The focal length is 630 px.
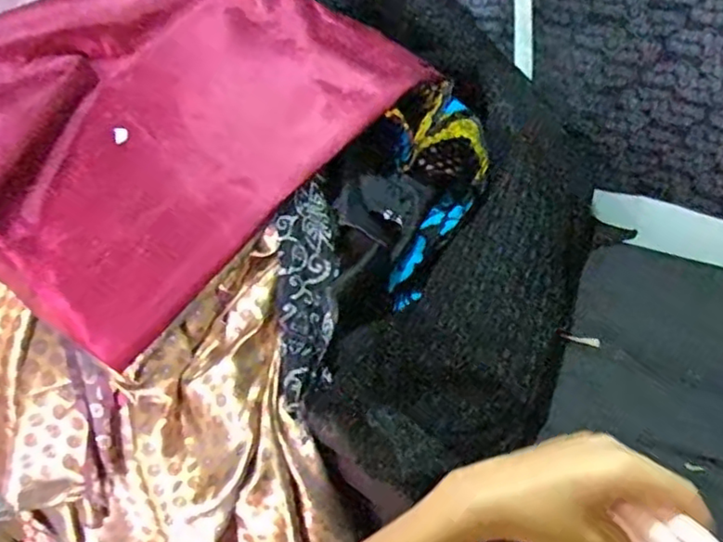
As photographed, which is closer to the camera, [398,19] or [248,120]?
[248,120]

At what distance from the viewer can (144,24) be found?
2.718ft

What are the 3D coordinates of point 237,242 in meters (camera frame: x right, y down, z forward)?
(-0.131, -0.029, 0.699)

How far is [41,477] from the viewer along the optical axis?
0.69 m

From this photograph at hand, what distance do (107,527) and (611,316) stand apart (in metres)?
0.66

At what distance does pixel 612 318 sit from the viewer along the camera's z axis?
0.78 m

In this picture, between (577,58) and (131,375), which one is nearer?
(131,375)

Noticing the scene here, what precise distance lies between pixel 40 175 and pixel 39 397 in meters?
0.25

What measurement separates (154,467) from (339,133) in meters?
0.42

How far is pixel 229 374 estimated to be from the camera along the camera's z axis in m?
0.69

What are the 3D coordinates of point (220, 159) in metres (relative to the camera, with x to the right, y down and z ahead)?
(-0.150, -0.120, 0.707)

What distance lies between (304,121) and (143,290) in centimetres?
25.9

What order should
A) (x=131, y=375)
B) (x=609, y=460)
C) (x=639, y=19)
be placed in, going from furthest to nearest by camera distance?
(x=639, y=19) > (x=131, y=375) > (x=609, y=460)

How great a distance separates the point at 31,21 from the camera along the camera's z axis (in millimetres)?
720

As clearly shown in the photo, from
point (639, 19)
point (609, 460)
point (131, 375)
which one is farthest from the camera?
point (639, 19)

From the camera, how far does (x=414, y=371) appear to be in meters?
0.67

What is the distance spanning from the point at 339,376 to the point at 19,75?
1.545ft

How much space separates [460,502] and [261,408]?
1.211 feet

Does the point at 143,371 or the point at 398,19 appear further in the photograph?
the point at 398,19

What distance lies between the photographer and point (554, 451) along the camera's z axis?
357 mm

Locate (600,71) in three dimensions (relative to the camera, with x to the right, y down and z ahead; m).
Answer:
(0.367, -0.303, 0.956)

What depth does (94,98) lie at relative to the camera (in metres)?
0.78

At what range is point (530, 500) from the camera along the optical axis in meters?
0.34
